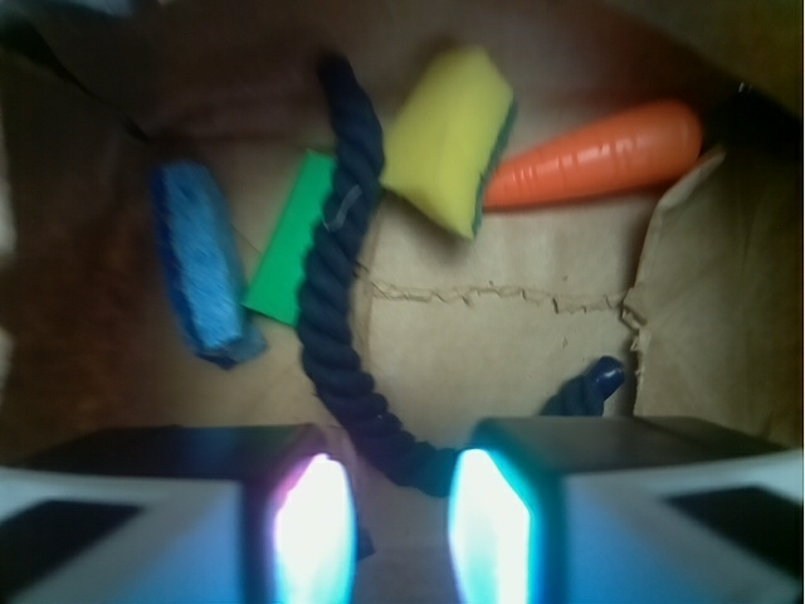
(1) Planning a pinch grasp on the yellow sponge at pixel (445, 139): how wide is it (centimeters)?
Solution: Approximately 3.7 centimeters
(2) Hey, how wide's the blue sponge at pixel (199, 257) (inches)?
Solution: Approximately 1.0 inches
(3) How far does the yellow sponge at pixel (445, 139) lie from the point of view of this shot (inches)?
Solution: Approximately 5.1 inches
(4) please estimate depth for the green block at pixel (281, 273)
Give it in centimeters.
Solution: Approximately 14.7 centimeters
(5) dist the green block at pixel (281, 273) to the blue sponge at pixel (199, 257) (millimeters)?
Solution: Approximately 28 millimeters
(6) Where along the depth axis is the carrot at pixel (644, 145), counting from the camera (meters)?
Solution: Approximately 0.138 meters
